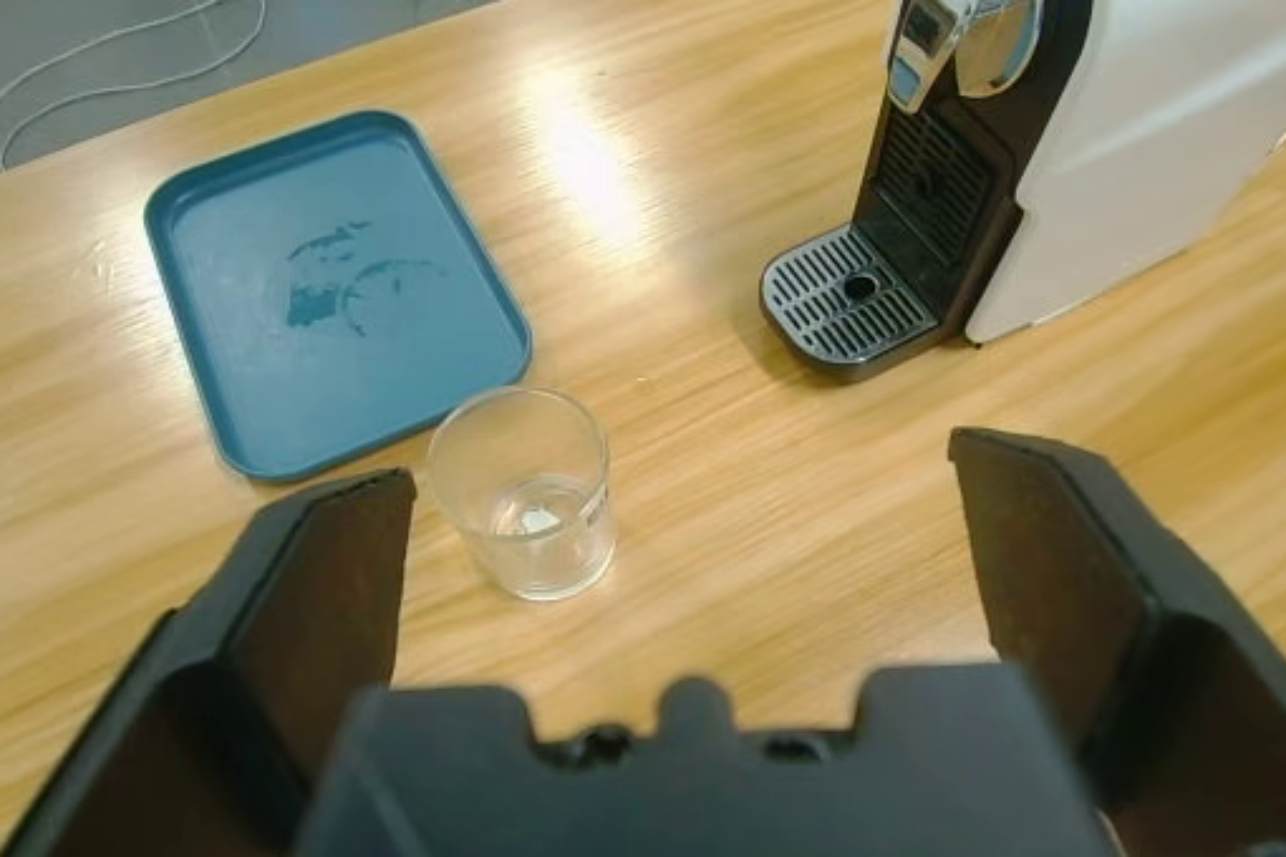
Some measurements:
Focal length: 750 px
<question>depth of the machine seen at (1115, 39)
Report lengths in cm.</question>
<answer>25.8 cm</answer>
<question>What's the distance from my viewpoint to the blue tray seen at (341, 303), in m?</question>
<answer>0.430 m</answer>
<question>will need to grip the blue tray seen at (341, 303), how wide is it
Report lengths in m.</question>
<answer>0.172 m</answer>
